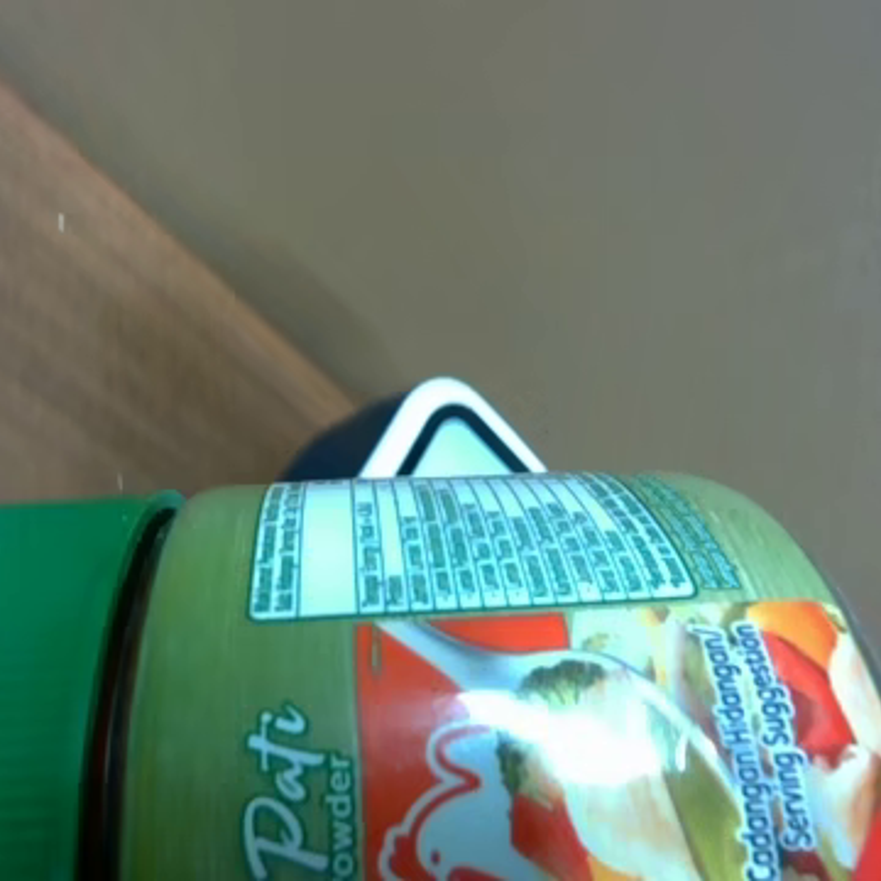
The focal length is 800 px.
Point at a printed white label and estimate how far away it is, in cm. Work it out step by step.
Pixel: (405, 546)
Edge pixels: (255, 552), (663, 534)
Apparent size = √((663 − 255)² + (552 − 534)²) = 408 px
Physical size ≈ 3.8 cm
Distance = focal length × physical size ÷ apparent size = 800 × 3.8 ÷ 408 = 7.5 cm
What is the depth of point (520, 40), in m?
0.245
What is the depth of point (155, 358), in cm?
29.5
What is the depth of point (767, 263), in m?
0.282
